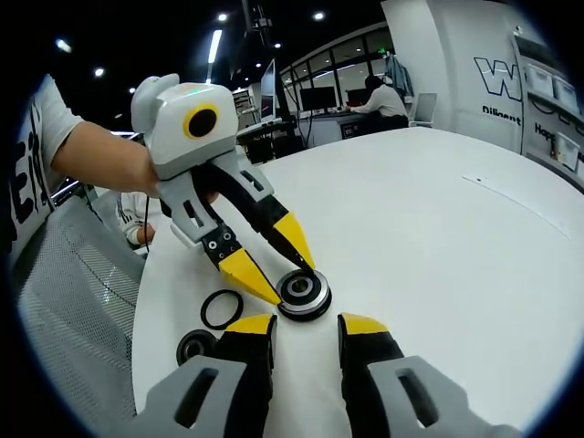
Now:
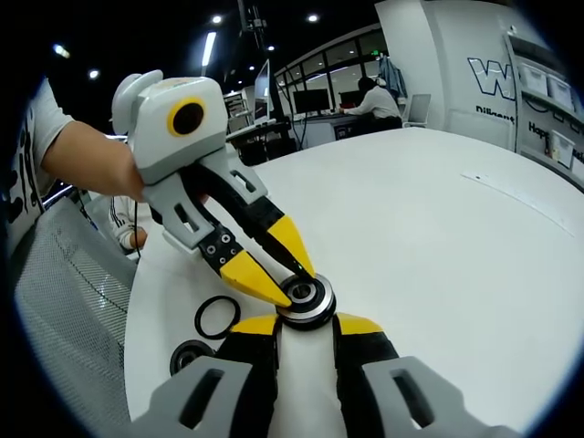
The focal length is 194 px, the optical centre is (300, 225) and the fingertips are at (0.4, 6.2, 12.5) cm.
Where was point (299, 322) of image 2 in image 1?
[296, 314]
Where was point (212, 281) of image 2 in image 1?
[217, 275]
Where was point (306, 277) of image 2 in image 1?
[307, 271]
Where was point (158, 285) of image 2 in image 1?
[167, 277]
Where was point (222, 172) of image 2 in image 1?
[232, 172]
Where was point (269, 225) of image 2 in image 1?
[275, 221]
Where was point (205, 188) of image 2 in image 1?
[216, 186]
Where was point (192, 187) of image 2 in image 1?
[201, 185]
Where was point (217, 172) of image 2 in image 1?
[228, 172]
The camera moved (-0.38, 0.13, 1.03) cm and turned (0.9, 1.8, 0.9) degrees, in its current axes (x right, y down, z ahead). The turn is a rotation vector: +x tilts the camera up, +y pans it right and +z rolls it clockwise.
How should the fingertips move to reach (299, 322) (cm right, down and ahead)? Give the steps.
In image 1: (296, 314)
Lens distortion: small
Corrected for the turn = (296, 314) rotated by (-0.9, -1.8, -0.9) degrees = (291, 318)
Shift in x = 291 − 299 = -8 px, too small to triangulate
Depth ≈ 11.3 cm
Right of the camera ≈ -0.1 cm
Down from the camera ≈ 6.2 cm
From the fingertips = (right, down, depth) − fingertips = (-0.1, 6.2, 11.3) − (0.4, 6.2, 12.5) = (-0.5, 0.0, -1.2) cm
Between the fingers? yes
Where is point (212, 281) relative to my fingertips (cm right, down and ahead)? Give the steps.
In image 1: (217, 275)
Lens distortion: small
Corrected for the turn = (217, 275) rotated by (-0.9, -1.8, -0.9) degrees = (210, 280)
Shift in x = 210 − 212 = -2 px, too small to triangulate
Depth ≈ 17.6 cm
Right of the camera ≈ -8.9 cm
Down from the camera ≈ 5.7 cm
From the fingertips = (right, down, depth) − fingertips = (-8.9, 5.7, 17.6) − (0.4, 6.2, 12.5) = (-9.3, -0.5, 5.1) cm
Between the fingers? no
